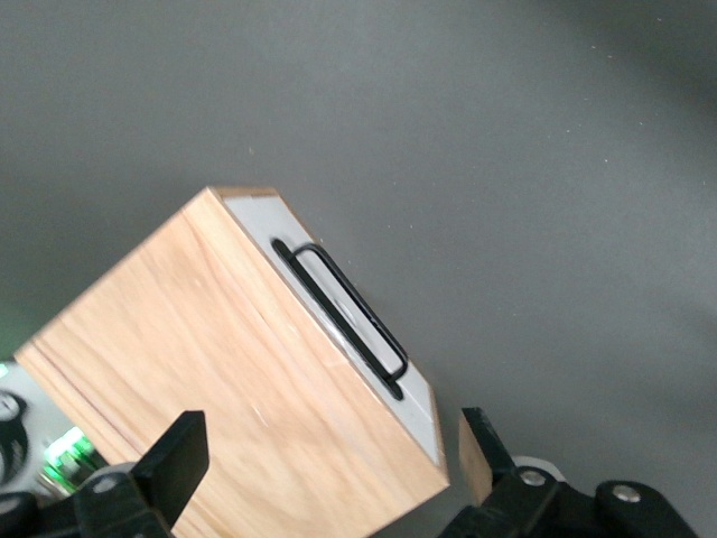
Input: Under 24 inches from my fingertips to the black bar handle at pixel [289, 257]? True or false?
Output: true
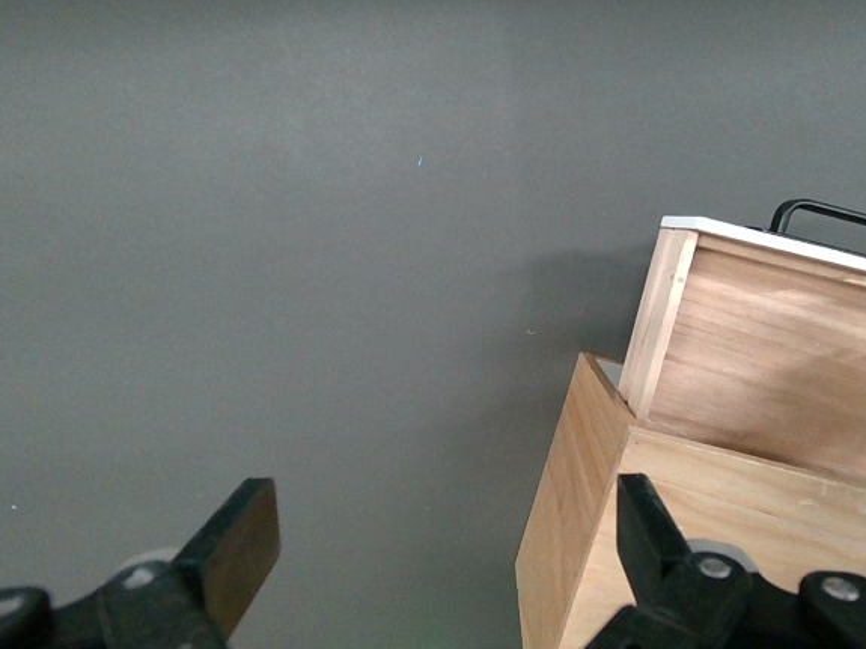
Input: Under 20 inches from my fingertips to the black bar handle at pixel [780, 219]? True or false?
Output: true
